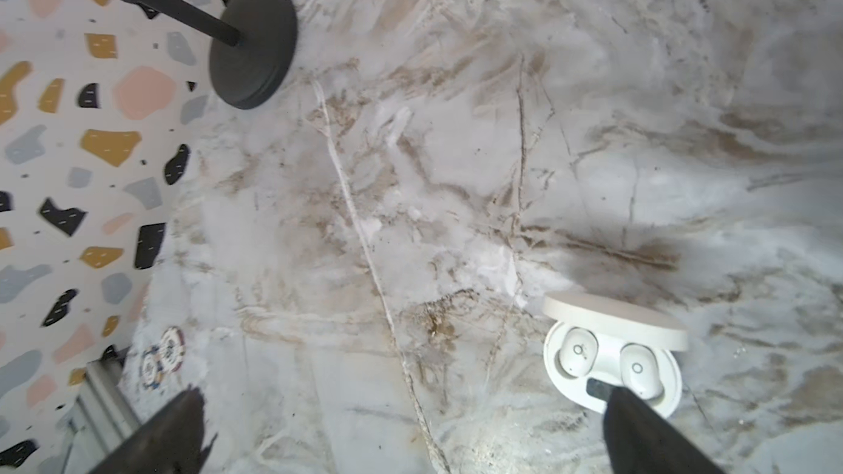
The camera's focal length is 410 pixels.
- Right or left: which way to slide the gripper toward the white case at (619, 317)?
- Hmm, right.
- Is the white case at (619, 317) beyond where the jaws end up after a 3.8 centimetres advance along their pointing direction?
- yes
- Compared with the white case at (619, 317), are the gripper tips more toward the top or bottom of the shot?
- The gripper tips are nearer the bottom of the shot than the white case at (619, 317).
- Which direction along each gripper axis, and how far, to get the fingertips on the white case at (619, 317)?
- You'd move 8.7 centimetres to the right, 3.4 centimetres down and 6.4 centimetres forward.
